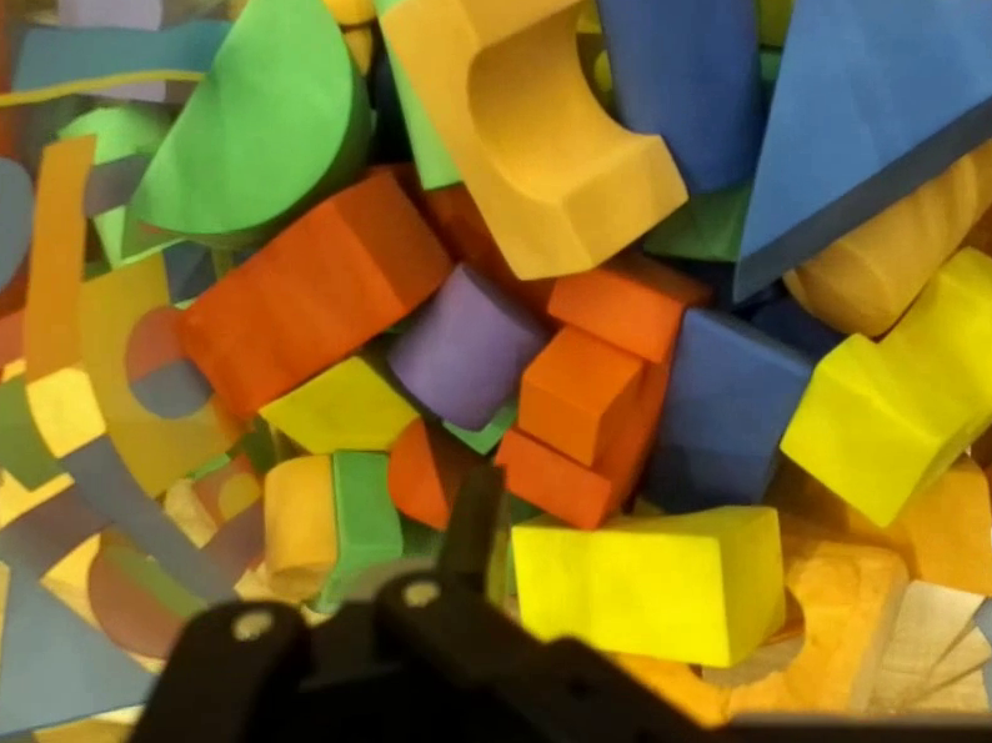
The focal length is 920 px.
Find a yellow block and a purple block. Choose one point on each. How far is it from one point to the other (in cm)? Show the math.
Yellow block: pixel (660, 586), depth ≈ 25.8 cm
Purple block: pixel (466, 351), depth ≈ 26.5 cm
Difference in the image plane ≈ 8.7 cm
Depth difference = 26.5 - 25.8 = 0.7 cm
Straight-line distance = sqrt(difference in the image plane^2 + depth difference^2) = sqrt(8.7^2 + 0.7^2) = 8.7 cm
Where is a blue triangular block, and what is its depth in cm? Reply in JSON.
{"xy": [921, 64], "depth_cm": 21.2}
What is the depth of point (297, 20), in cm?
24.7
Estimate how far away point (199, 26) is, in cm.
25.1
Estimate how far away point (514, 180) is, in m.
0.22
